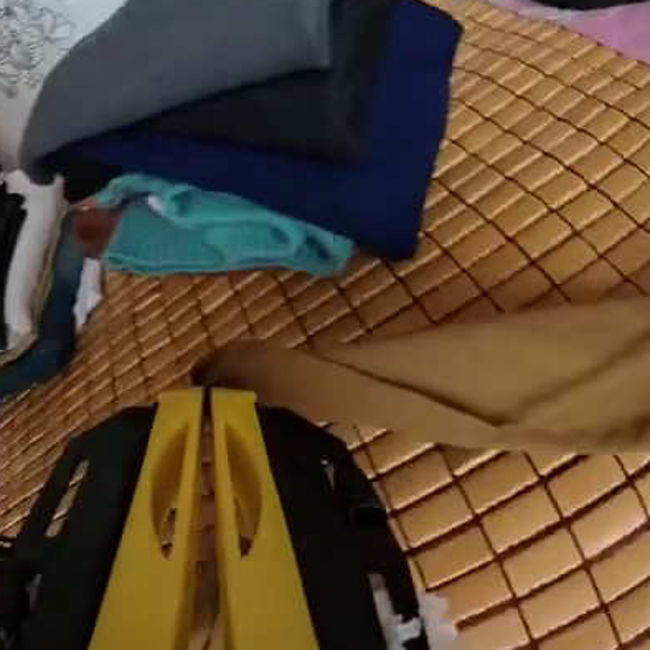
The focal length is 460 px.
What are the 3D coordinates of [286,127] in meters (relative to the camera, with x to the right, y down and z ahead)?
(-0.019, -0.120, 0.271)

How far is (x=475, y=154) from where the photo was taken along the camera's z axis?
0.40m

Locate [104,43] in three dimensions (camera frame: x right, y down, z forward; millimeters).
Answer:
(-154, -225, 296)

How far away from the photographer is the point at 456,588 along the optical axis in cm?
23.6

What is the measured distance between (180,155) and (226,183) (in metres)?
0.04

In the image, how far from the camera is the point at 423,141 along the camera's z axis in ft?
1.08

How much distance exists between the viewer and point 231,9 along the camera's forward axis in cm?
24.2

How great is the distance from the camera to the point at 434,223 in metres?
0.38

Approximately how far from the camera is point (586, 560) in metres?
0.22

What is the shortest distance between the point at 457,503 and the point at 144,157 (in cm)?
31.2

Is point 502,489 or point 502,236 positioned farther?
point 502,236

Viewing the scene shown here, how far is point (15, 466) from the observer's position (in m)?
0.48

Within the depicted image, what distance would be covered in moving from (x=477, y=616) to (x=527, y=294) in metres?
0.21

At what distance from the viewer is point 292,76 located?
0.800 ft

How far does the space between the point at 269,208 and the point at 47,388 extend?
426 millimetres

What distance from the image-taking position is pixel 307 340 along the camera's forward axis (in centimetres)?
38.2

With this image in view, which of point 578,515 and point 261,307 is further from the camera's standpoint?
point 261,307

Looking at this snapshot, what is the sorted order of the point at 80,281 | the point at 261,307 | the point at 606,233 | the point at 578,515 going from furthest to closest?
the point at 80,281 → the point at 261,307 → the point at 606,233 → the point at 578,515

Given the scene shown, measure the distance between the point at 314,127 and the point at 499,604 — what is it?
28.9 centimetres

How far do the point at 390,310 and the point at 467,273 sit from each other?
0.07 meters

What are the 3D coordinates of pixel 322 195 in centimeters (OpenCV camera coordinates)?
(0.0, -8.7, 30.9)

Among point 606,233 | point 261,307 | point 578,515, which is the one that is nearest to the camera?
point 578,515

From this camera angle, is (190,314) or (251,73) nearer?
(251,73)
